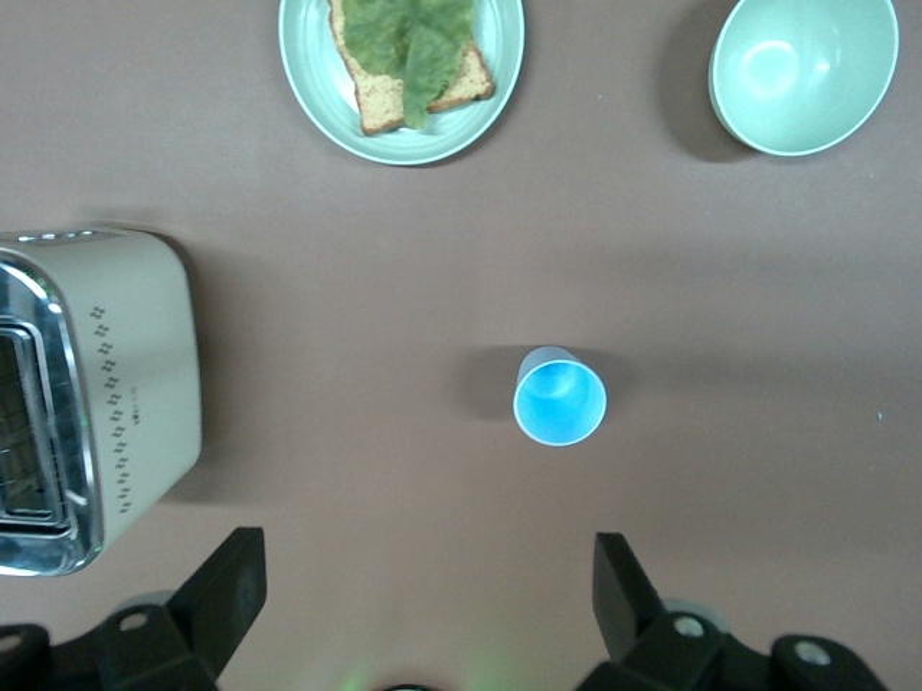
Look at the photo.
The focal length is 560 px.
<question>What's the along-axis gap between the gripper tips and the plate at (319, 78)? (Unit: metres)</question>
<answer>The plate at (319, 78) is 0.333 metres ahead.</answer>
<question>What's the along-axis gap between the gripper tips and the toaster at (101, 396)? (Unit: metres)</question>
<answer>The toaster at (101, 396) is 0.239 metres ahead.</answer>
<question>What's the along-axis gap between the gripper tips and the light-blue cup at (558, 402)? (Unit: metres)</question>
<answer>The light-blue cup at (558, 402) is 0.374 metres ahead.</answer>
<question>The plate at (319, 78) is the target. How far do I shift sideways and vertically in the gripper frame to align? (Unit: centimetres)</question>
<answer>The sideways and vertical offset from the gripper's axis to the plate at (319, 78) is 11.5 centimetres to the left and 26.7 centimetres up.</answer>
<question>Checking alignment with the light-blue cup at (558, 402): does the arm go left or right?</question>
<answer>Looks like right.</answer>
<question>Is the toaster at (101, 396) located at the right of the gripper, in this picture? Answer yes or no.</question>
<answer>no</answer>
